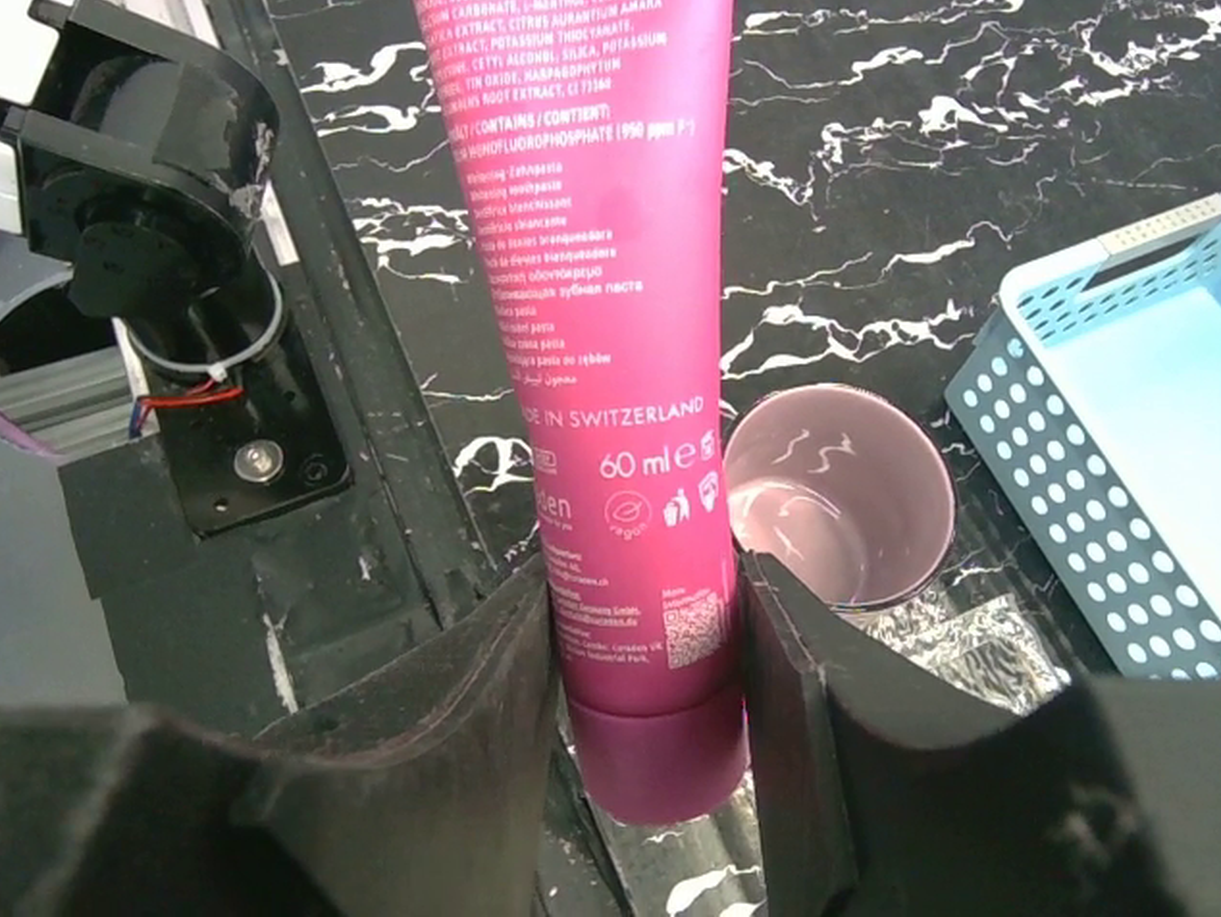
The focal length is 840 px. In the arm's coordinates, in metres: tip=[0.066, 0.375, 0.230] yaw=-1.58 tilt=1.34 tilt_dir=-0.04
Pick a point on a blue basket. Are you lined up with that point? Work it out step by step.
Blue basket: pixel (1214, 392)
Spot straight below the gripper: (618, 562)
Gap right in the image ≈ 0.331 m
Gap up in the image ≈ 0.178 m
Image right, in the arm's axes = (cos(yaw), sin(yaw)) = (cos(-1.58), sin(-1.58)) = (-0.009, -1.000)
Image up, in the arm's axes = (-sin(yaw), cos(yaw)) = (1.000, -0.009)
Move = gap right × image right + gap up × image up = 0.331 × (-0.009, -1.000) + 0.178 × (1.000, -0.009) = (0.175, -0.333) m
Target = tip + move = (0.066, 0.375) + (0.175, -0.333) = (0.241, 0.042) m
Distance to move = √(0.175² + (-0.333)²) = 0.376 m
Lined up (within 0.02 m)? 0.376 ≥ 0.02, so no
